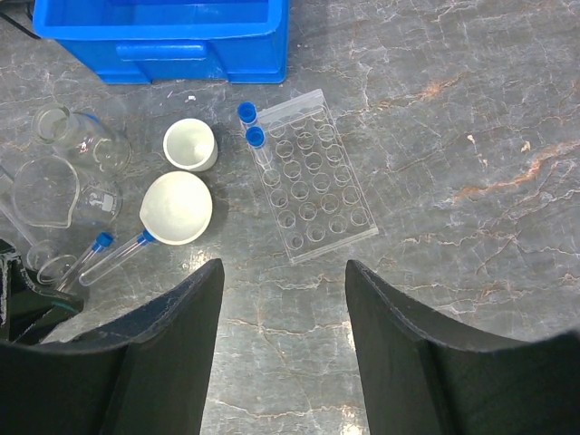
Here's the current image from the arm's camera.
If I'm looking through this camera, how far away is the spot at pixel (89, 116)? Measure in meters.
0.300
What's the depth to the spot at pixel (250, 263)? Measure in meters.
0.322
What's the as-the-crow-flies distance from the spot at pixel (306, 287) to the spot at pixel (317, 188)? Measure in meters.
0.090
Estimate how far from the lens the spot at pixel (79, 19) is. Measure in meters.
0.314
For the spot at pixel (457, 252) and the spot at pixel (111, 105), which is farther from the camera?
spot at pixel (111, 105)
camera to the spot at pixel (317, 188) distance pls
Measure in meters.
0.325
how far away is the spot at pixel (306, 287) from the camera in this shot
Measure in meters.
0.314
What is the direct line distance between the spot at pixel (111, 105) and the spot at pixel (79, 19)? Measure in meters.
0.077
